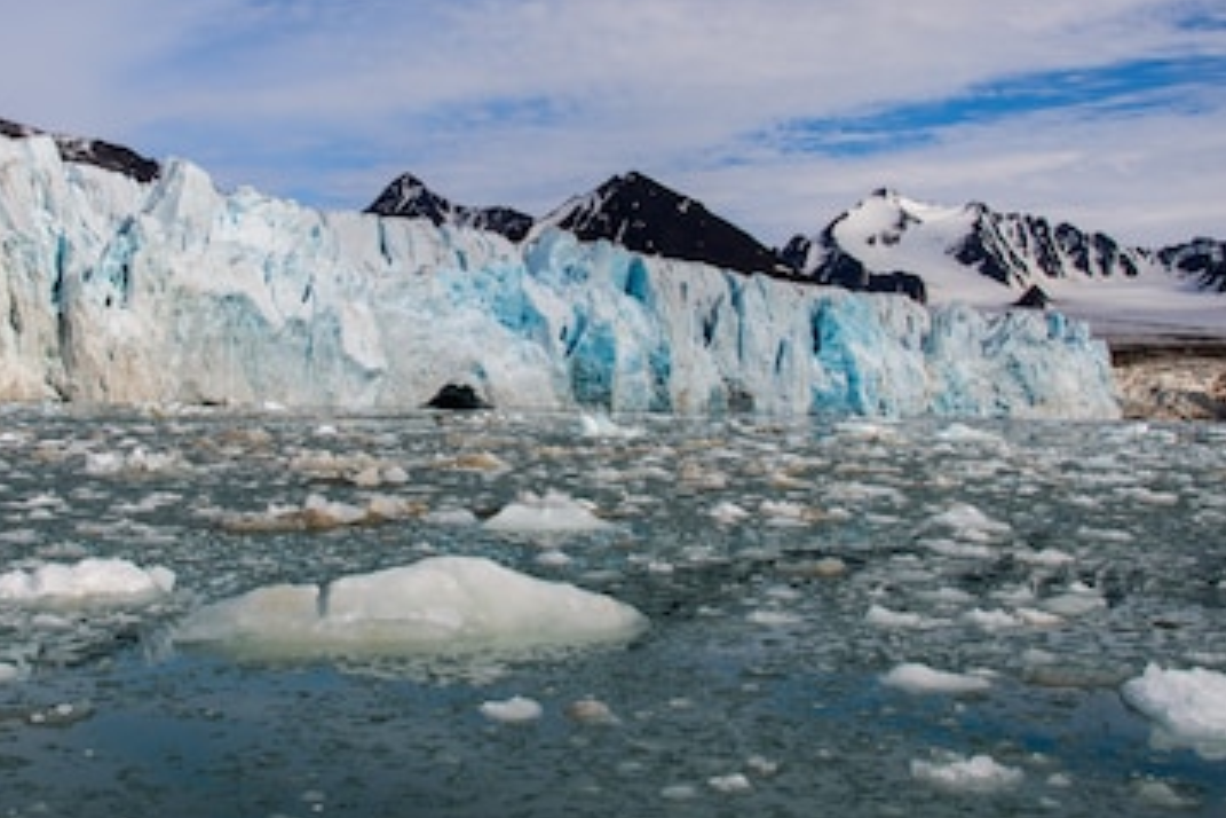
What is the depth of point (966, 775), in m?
4.77
